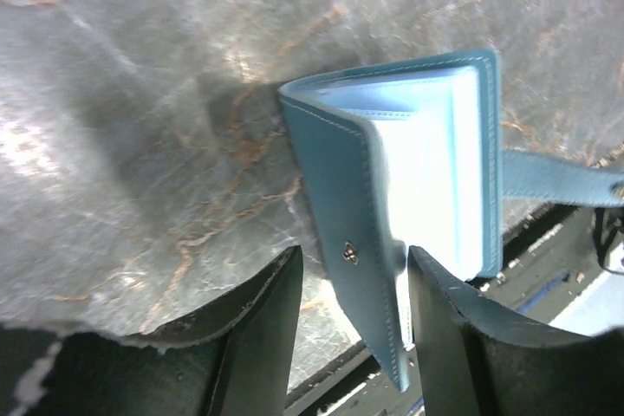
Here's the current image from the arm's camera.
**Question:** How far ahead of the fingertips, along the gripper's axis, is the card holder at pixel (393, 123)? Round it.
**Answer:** 3 cm

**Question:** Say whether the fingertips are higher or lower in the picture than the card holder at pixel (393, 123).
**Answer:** lower

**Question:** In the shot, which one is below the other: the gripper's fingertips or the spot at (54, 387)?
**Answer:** the spot at (54, 387)

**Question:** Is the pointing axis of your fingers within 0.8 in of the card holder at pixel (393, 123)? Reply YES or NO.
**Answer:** NO

